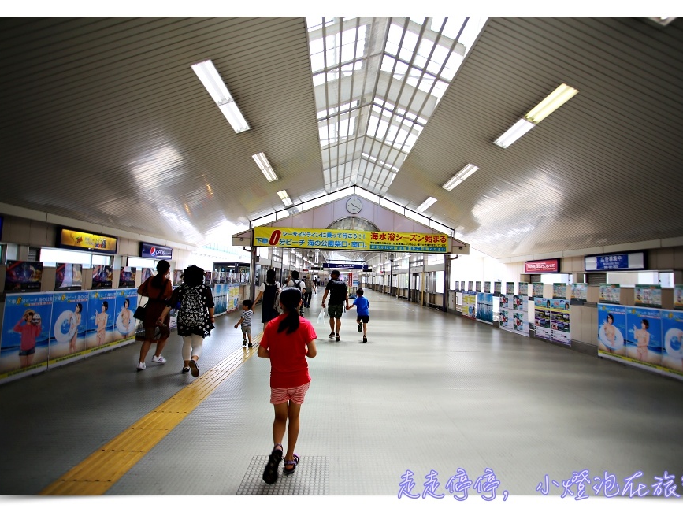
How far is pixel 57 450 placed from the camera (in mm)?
2781

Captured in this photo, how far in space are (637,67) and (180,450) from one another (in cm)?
640

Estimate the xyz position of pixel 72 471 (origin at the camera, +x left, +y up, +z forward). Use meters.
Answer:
(1.72, -1.38, 2.51)

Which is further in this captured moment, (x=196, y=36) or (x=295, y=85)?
(x=295, y=85)

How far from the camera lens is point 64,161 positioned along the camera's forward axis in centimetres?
687

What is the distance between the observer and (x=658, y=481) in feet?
8.28

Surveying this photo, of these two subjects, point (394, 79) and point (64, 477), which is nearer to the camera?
point (64, 477)

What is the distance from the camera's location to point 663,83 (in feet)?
15.6

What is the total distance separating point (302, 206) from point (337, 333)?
10864 mm

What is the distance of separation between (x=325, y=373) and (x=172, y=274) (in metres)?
6.83

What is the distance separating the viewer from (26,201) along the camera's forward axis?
8014 mm

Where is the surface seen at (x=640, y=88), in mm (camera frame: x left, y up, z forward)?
(-3978, 2222, 4989)

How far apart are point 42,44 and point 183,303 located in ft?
10.4

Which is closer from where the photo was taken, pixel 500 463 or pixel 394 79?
pixel 500 463

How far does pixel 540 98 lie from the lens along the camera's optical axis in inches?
239

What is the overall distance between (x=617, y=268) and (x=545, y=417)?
9.27 m

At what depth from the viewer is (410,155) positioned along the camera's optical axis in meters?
11.5

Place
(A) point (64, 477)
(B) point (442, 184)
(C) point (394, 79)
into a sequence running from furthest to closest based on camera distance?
1. (B) point (442, 184)
2. (C) point (394, 79)
3. (A) point (64, 477)

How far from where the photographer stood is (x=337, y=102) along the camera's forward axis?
9.11 m

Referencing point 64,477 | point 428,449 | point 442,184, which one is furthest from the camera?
point 442,184

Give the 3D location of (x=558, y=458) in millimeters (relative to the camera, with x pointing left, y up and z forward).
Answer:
(-1619, -1503, 2811)

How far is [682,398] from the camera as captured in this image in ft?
14.3

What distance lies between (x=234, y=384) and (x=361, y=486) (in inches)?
101
